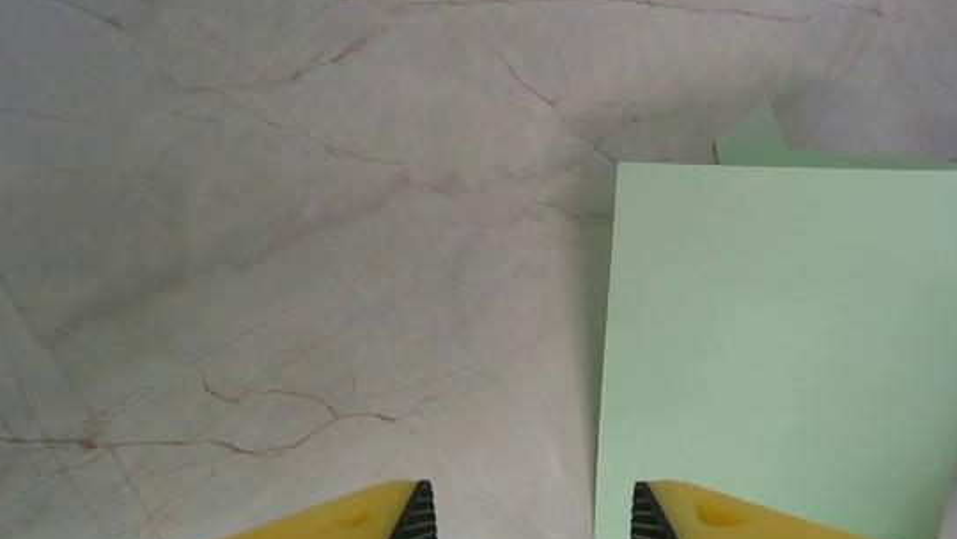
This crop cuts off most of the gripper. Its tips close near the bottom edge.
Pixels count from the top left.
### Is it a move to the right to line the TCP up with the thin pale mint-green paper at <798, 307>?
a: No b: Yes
b

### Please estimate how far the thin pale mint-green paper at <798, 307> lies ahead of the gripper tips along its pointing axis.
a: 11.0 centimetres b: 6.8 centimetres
b

